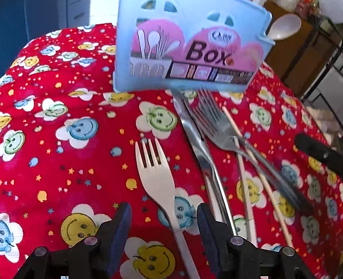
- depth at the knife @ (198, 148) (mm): 155
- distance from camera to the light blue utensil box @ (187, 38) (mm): 154
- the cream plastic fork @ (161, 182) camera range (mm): 137
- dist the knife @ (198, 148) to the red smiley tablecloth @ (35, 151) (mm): 147
